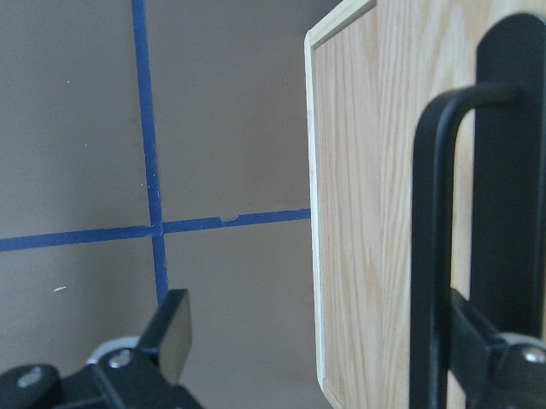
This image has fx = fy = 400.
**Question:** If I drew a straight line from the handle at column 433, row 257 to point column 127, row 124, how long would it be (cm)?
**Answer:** Approximately 26.9 centimetres

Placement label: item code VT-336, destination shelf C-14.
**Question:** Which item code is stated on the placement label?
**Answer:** VT-336

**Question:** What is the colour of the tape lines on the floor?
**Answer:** Dark blue

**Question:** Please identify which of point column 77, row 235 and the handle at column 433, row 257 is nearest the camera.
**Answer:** The handle at column 433, row 257

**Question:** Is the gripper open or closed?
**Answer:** The gripper is open.

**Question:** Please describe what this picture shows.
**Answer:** A robotic gripper is positioned at a handle mounted on a light wooden panel, above a grey floor marked with intersecting lines of blue tape.

